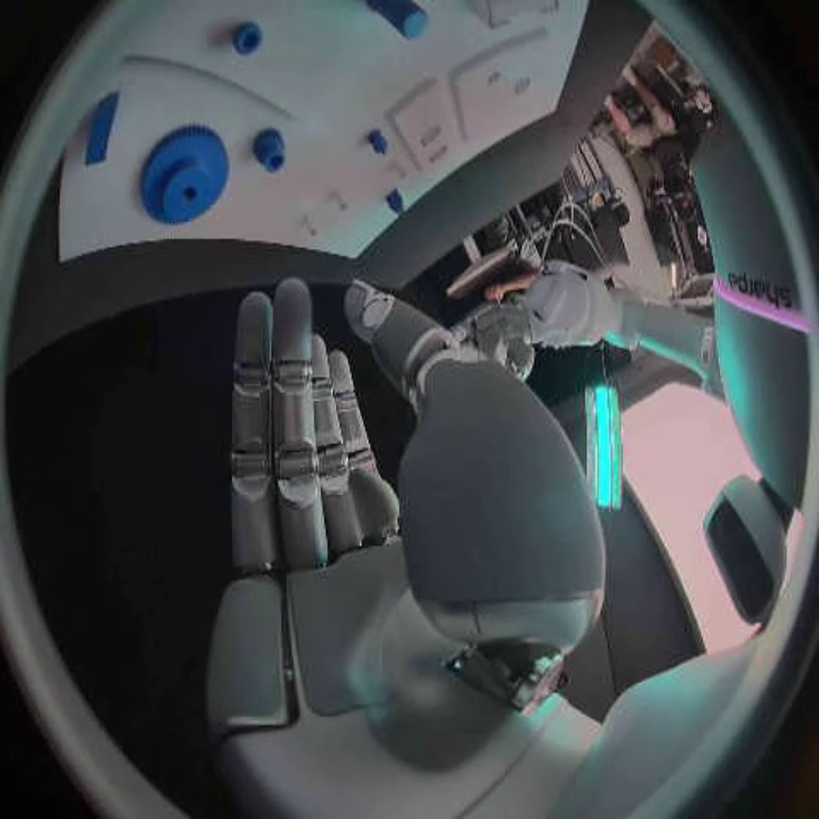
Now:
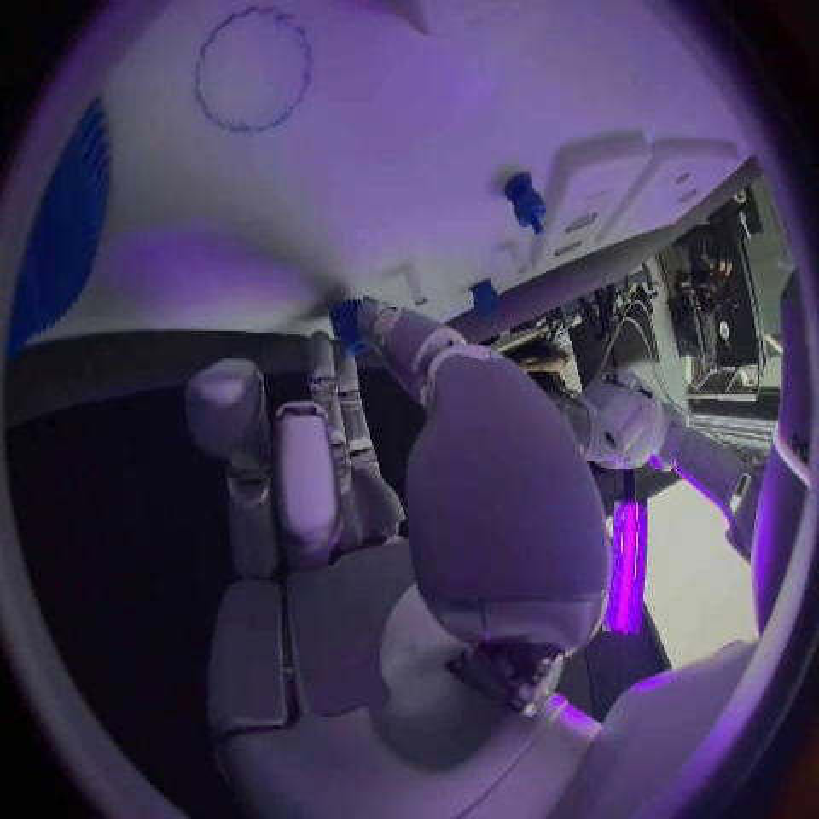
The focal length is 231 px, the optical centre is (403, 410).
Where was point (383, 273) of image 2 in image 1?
[318, 203]
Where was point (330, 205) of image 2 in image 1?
[284, 177]
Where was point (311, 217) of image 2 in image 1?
[278, 183]
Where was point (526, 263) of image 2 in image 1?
[420, 175]
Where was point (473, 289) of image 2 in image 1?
[388, 198]
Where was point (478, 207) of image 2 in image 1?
[356, 154]
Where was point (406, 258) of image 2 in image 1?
[329, 191]
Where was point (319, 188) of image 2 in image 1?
[279, 172]
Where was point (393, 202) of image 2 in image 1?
[311, 167]
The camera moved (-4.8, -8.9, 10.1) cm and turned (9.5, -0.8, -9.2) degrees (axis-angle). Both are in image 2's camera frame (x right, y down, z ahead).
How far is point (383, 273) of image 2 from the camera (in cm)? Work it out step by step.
Same point in image 1: (318, 203)
Lens distortion: too large to triangulate
Depth: about 12.0 cm
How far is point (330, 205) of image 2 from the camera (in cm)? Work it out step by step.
Same point in image 1: (284, 177)
Lens distortion: too large to triangulate
Depth: about 6.4 cm
